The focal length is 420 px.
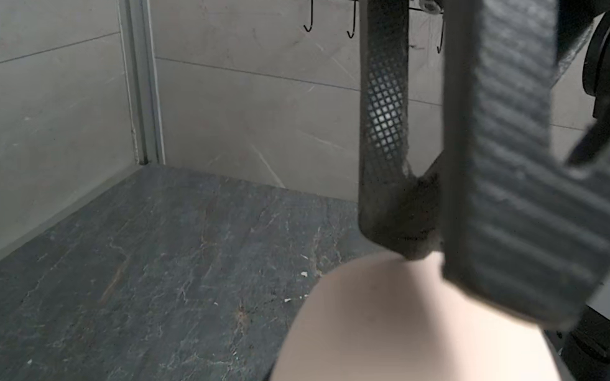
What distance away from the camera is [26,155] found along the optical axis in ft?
2.39

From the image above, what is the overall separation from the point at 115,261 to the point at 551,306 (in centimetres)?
69.7

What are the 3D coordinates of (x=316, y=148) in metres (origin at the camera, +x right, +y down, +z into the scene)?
(0.027, -0.079, 0.822)

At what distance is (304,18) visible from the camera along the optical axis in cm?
70.7

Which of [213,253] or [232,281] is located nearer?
[232,281]

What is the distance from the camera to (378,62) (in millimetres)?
87

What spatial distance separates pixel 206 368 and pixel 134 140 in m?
0.51

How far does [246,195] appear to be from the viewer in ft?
2.65

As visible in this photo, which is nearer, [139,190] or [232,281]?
[232,281]

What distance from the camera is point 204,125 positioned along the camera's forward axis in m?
0.89

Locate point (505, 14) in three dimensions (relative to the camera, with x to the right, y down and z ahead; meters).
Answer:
(0.020, -0.017, 0.037)

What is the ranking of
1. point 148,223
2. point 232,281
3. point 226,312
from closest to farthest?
point 226,312, point 232,281, point 148,223

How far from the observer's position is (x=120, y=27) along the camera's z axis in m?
0.81

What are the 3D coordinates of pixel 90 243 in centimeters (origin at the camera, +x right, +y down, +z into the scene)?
(-28.8, 5.9, 71.7)

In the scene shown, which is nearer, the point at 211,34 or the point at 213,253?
the point at 213,253

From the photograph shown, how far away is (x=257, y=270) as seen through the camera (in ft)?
2.14

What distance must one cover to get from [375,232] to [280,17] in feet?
2.31

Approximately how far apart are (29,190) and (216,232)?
0.27 metres

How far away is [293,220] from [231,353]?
23.6 centimetres

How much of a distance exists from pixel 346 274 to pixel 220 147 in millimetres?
834

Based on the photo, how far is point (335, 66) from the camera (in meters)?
0.73

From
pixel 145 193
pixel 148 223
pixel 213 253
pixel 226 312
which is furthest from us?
pixel 145 193

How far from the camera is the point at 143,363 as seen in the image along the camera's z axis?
0.55 m
